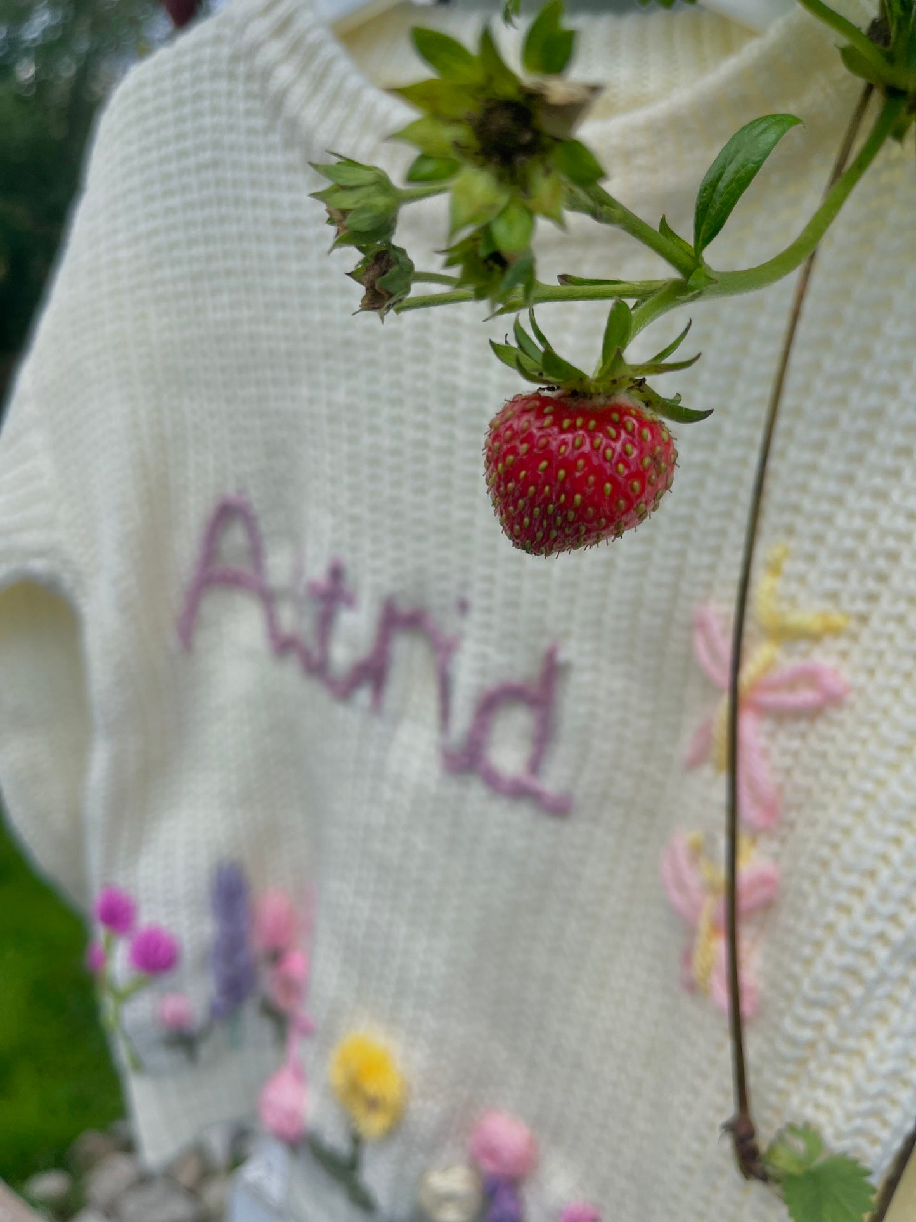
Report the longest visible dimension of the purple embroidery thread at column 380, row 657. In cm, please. 11.1 cm or so.
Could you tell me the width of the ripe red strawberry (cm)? Maybe 2.7 cm.
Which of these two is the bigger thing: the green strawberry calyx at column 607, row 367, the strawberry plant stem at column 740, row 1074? That's the strawberry plant stem.
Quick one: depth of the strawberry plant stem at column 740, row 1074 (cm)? That's 26.7 cm.
